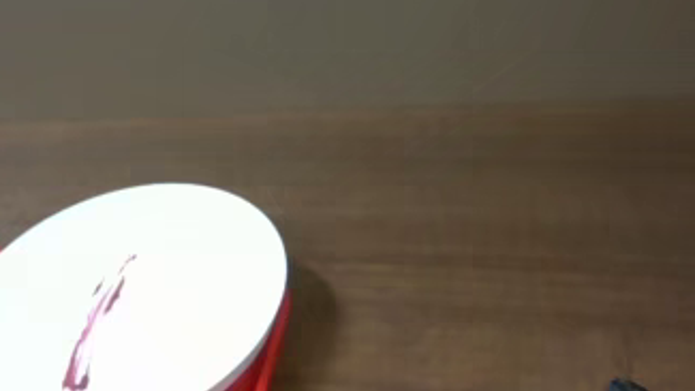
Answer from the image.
does point (294, 261) sit closer to the lens than point (362, 146) does
A. Yes B. No

A. Yes

Answer this for the image: point (95, 315) closer to the camera than point (328, 163)?
A. No B. Yes

B. Yes

0.69 metres: is point (182, 298) farther than that from the camera?
A. Yes B. No

B. No

Point (398, 67) is how far from the camera?
A. 1.333 metres B. 0.607 metres

B. 0.607 metres

Guess how far point (212, 18) is from the lens.
A. 1.106 metres B. 3.749 metres C. 0.601 metres D. 2.036 metres

C. 0.601 metres

